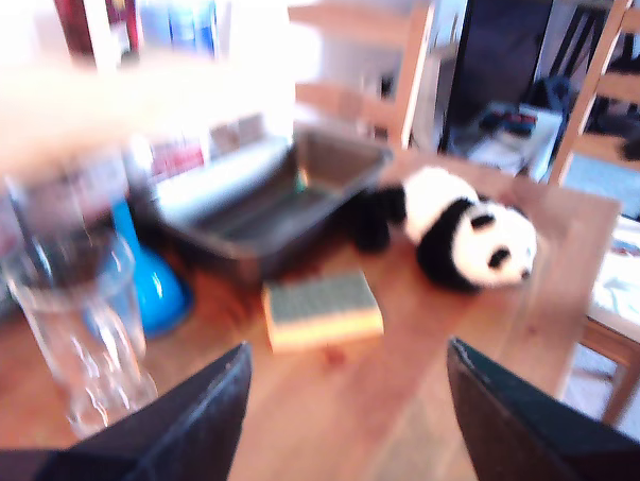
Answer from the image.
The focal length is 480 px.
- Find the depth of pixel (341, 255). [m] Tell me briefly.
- Approximately 0.509 metres.
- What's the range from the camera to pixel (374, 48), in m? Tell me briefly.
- 0.884 metres, roughly.
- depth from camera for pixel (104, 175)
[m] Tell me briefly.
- Pixel (104, 175) sits about 0.382 metres away.
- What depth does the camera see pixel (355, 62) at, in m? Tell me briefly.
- That's 0.957 metres.
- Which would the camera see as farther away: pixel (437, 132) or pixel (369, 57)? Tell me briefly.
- Pixel (437, 132) lies farther out.
